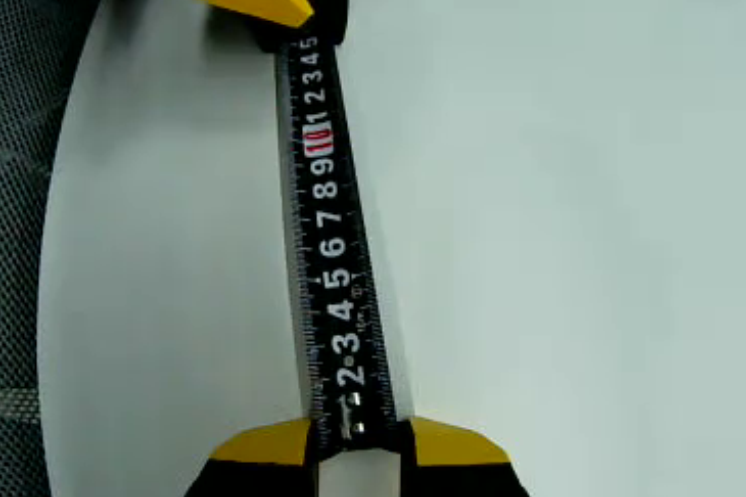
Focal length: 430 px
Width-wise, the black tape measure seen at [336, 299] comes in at 2.4 centimetres.
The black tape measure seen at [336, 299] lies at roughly 12.0 centimetres from the camera.
